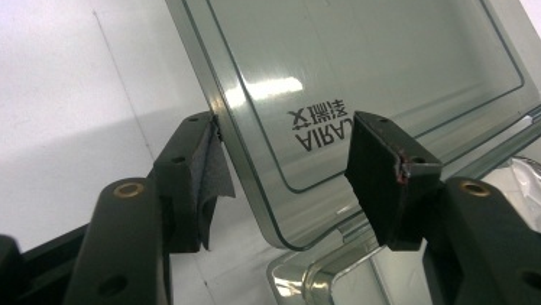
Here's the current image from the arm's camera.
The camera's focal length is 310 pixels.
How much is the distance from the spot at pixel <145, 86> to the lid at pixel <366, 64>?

approximately 10.9cm

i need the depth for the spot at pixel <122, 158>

approximately 10.5cm

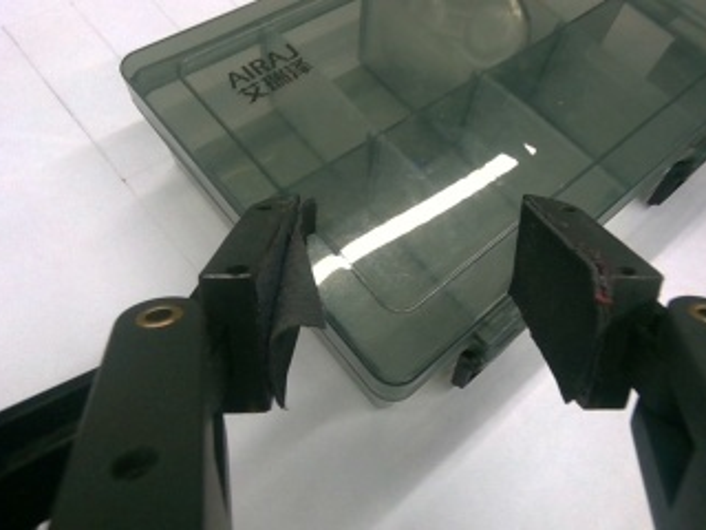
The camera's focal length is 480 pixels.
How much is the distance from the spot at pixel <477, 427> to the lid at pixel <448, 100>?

approximately 11.0cm

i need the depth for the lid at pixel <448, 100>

approximately 16.2cm

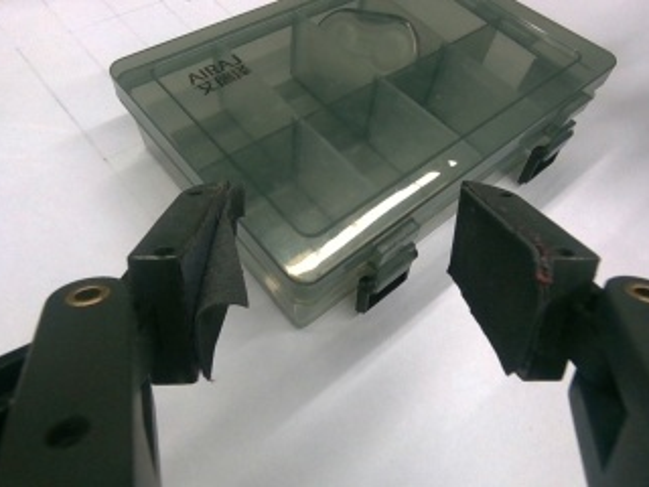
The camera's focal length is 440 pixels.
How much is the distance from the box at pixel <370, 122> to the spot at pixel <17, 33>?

approximately 21.9cm

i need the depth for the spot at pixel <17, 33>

approximately 25.6cm

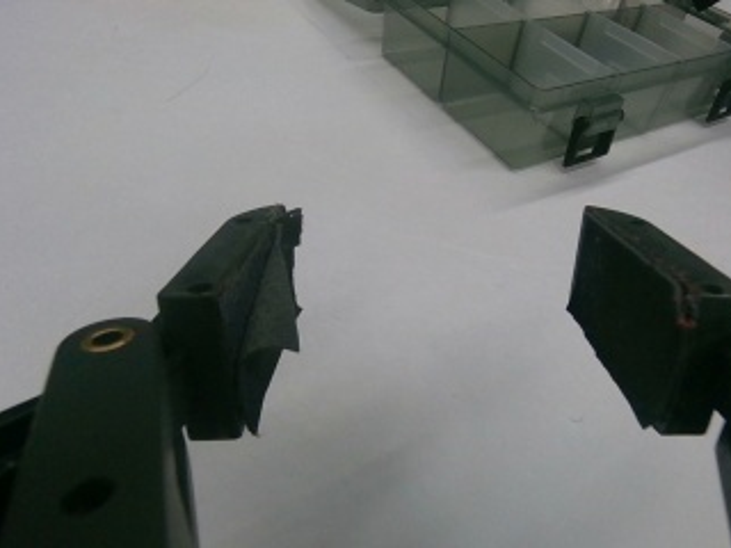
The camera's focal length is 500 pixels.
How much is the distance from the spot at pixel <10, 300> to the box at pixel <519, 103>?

approximately 19.3cm

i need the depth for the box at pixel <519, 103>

approximately 20.0cm

